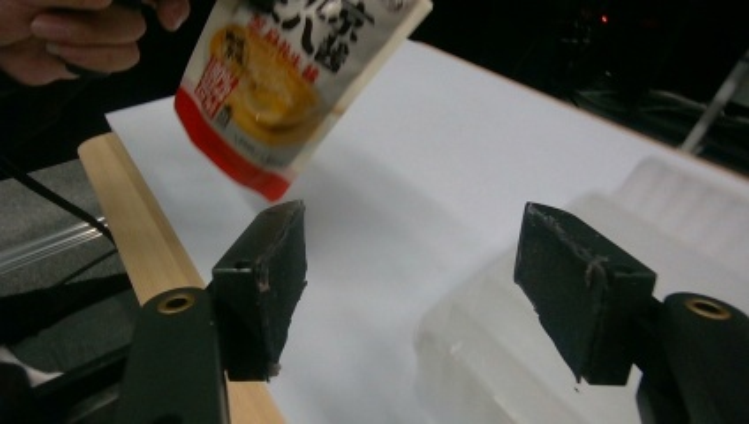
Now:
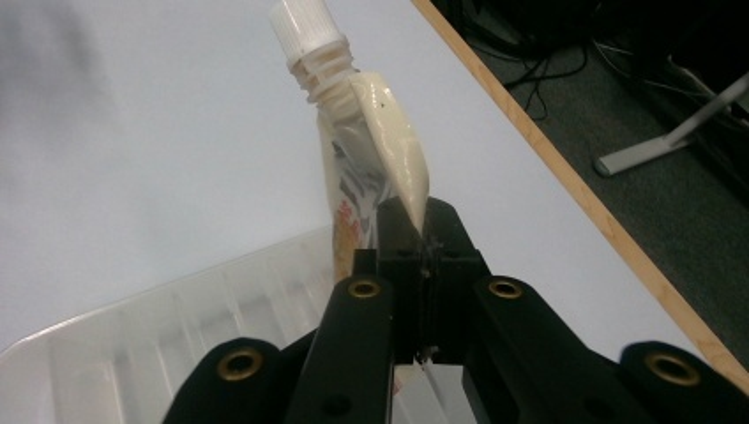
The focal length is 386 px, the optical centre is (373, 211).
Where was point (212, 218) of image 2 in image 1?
[447, 239]
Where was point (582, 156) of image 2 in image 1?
hidden
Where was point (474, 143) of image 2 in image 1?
[600, 147]
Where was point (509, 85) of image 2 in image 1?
hidden
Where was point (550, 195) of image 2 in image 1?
[684, 167]
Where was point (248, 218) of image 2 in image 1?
[473, 233]
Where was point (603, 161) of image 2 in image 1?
hidden
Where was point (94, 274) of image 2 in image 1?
[387, 297]
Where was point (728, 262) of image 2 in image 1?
out of view
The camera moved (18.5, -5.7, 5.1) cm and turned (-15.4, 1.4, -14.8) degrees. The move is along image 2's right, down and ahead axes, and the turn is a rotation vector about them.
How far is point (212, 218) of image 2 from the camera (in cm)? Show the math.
Match in image 1: (447, 239)
Lens distortion: small
Corrected for the turn = (447, 239) rotated by (15.4, -1.4, 14.8) degrees = (442, 153)
Shift in x = 442 - 212 = 230 px
Pixels from centre = 442 - 373 = 69 px
Depth = (focal length * move right - pixels from centre * move ahead) / shift = (386 * 18.5 - 69 * 5.1) / 230 = (7141 - 351.9) / 230 = 6789.1 / 230 = 29.5 cm
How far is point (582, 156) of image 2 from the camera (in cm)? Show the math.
Match in image 1: hidden, so can't triangulate
Depth ~ 135.6 cm
